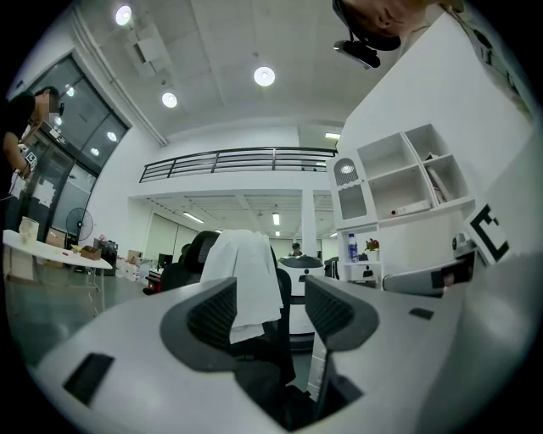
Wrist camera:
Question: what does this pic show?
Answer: A wide-angle gripper camera view of an indoor workspace, with two dark gripper fingers in front and furniture and people beyond them.

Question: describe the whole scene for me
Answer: It's a fisheye view of a bright, white office or workshop with a high ceiling, round lights and a railed mezzanine. A black chair with a white cloth over its back sits past the dark gripper jaws, with white shelves on the right and a table and fan on the left. A few people are around, including one standing at the left edge and one partly in view at the top.

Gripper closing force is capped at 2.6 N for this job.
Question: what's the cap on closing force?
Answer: Closing force is capped at 2.6 N.

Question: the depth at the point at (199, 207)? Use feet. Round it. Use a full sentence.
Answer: Relative to the camera, the point at (199, 207) sits at a depth of 13 ft.

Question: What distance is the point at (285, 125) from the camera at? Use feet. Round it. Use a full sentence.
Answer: The camera's distance to the point at (285, 125) comes out to 12 ft.

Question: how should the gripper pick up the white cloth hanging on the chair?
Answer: Pinch a fold gently and lift upward.

